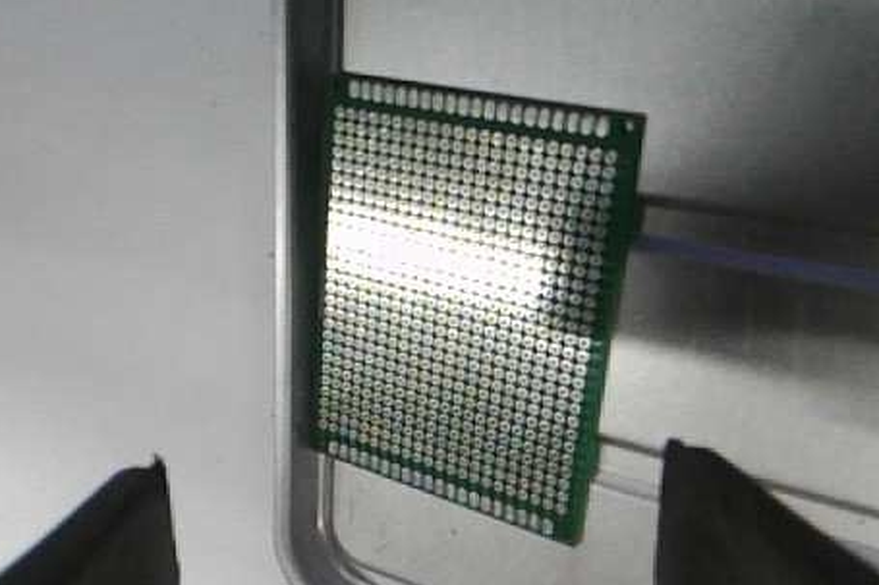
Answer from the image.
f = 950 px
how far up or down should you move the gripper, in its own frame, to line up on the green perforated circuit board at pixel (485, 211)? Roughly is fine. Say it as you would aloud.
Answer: up by two centimetres
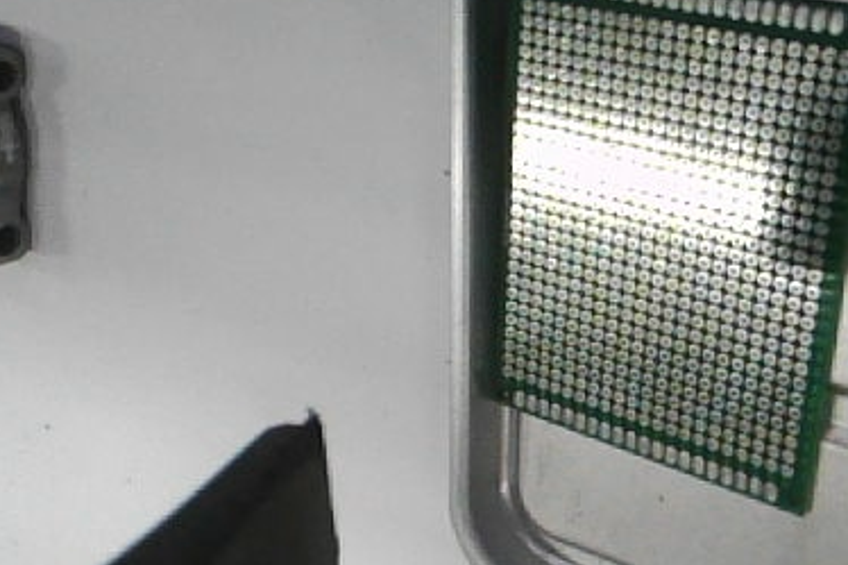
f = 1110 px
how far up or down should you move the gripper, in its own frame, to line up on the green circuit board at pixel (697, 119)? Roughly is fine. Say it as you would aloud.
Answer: up by two centimetres
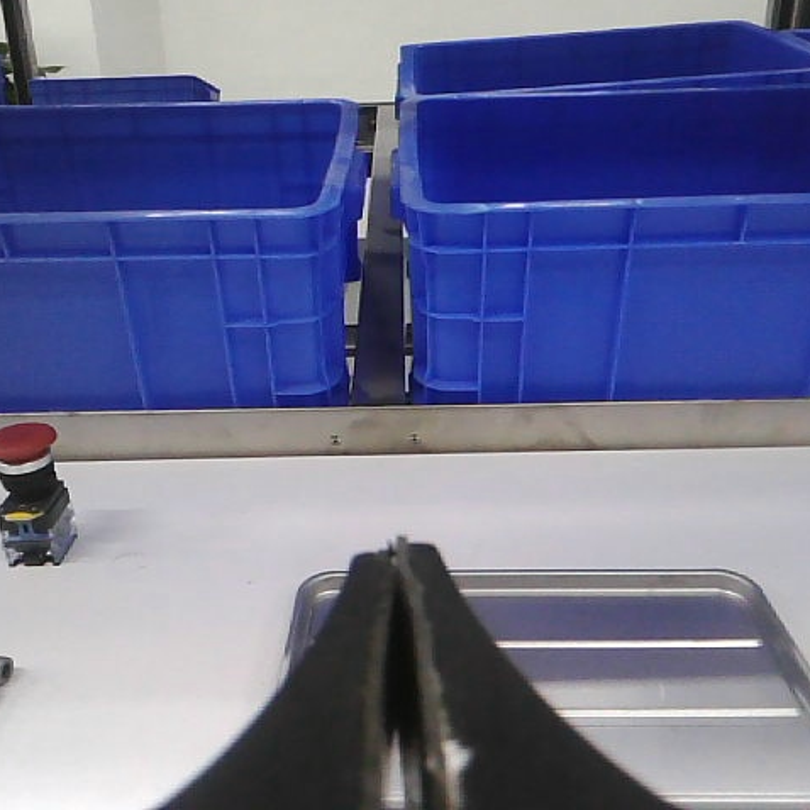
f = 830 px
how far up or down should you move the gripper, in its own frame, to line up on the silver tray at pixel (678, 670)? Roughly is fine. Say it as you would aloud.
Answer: down by eighteen centimetres
